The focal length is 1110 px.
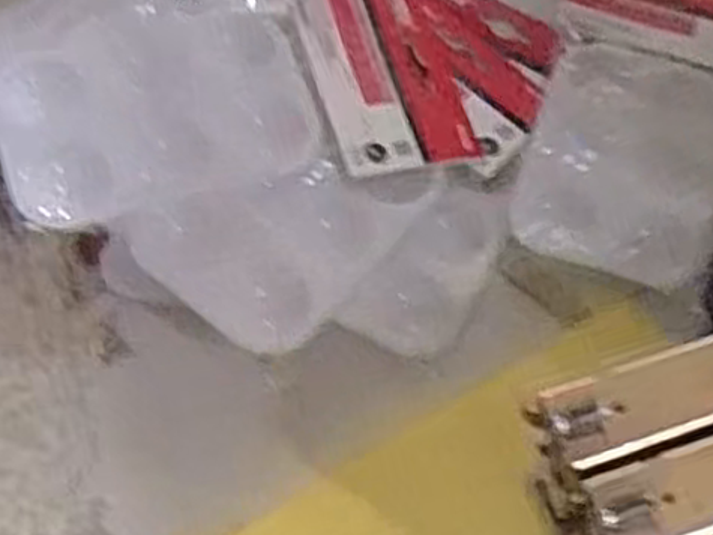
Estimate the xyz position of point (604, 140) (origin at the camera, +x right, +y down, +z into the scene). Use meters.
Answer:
(0.112, -0.057, 0.495)

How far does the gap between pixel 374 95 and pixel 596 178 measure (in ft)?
0.34

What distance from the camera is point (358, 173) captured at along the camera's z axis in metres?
0.47

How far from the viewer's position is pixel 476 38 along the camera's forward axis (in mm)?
526

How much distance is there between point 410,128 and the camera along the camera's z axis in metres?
0.49

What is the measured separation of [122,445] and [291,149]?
135 mm

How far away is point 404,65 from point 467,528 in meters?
0.21

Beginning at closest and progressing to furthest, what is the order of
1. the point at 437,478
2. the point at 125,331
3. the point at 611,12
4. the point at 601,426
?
the point at 601,426 → the point at 437,478 → the point at 125,331 → the point at 611,12

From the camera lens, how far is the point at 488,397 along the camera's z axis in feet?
1.44

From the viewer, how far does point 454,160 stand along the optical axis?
487mm

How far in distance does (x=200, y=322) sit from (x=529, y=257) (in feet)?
0.45

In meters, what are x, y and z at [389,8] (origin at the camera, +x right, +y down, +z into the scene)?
(0.016, -0.122, 0.519)

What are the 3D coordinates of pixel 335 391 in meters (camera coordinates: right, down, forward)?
(-0.008, 0.049, 0.445)

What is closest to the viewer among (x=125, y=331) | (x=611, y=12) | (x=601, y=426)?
(x=601, y=426)

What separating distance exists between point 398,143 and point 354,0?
2.96 inches

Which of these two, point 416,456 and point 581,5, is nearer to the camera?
point 416,456

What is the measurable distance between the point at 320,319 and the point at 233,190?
0.206ft

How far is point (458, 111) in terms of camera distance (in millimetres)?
498

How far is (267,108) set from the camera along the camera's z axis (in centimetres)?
46.6

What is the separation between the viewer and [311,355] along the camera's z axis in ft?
1.47

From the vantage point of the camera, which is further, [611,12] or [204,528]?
[611,12]

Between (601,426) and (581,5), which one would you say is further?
(581,5)

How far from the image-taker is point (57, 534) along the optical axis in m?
0.44
